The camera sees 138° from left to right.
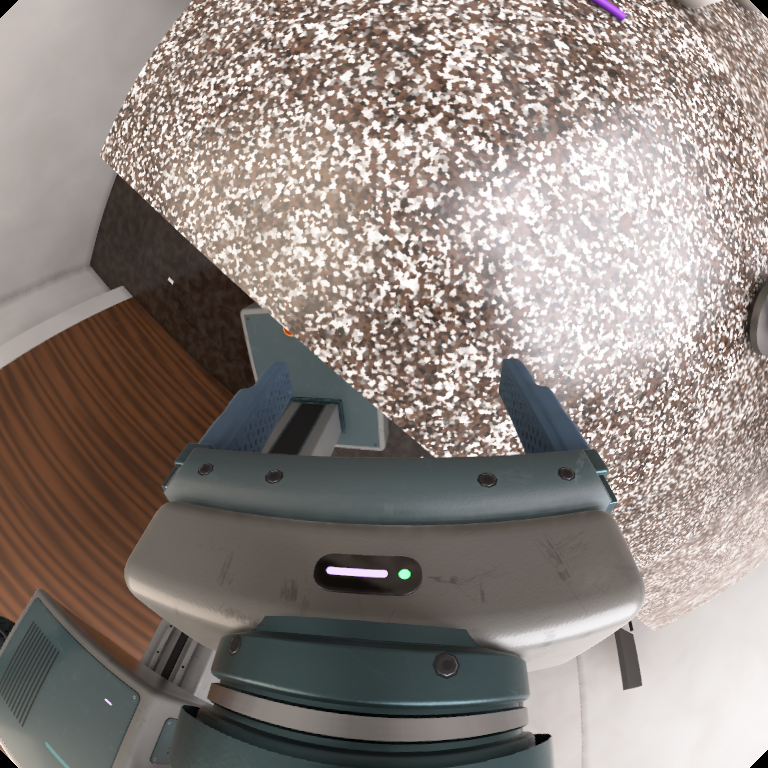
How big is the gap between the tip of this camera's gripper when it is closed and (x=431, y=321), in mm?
86

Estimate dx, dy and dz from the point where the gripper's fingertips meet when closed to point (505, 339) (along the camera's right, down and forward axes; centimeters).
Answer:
(8.7, -3.0, 6.5)

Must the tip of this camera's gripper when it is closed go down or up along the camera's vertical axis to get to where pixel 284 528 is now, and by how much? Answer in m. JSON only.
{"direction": "down", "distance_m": 0.033}

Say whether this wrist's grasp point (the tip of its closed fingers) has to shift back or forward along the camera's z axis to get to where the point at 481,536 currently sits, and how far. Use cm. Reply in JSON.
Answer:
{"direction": "back", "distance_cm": 10.9}

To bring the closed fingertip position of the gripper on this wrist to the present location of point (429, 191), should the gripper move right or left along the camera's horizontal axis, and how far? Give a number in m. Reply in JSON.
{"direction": "right", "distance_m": 0.025}

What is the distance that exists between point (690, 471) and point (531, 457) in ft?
1.315

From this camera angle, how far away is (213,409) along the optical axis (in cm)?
127.8

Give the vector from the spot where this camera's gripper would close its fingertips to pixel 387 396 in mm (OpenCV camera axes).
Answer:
(-2, 15, 106)

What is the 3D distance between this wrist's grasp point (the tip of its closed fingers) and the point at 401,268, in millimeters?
94

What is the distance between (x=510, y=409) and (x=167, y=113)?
0.358 m

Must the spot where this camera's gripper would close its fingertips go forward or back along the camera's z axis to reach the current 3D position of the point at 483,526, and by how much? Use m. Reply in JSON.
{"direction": "back", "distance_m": 0.106}

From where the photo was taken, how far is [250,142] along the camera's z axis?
0.589 ft

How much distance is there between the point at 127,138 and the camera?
174 millimetres

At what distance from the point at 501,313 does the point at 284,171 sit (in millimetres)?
192

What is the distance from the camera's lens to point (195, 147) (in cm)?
18.2

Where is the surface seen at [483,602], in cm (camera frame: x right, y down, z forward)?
(1.6, 3.6, 4.2)

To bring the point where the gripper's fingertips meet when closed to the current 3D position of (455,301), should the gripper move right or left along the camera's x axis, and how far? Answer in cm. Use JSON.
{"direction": "right", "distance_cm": 4.6}

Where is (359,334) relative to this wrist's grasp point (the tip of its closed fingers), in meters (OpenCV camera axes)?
(-0.024, -0.034, 0.083)

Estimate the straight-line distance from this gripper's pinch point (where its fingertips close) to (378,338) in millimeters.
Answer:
88

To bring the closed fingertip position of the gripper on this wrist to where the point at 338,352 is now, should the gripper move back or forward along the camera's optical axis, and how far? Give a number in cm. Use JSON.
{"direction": "forward", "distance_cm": 9.3}
